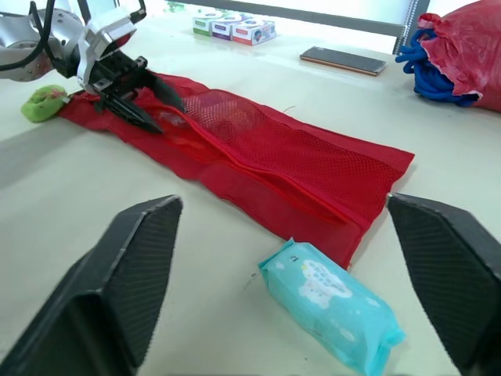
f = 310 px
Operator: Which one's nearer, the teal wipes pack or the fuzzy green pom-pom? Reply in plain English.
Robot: The nearer one is the teal wipes pack.
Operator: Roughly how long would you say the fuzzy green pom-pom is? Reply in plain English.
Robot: It's 6.4 cm long.
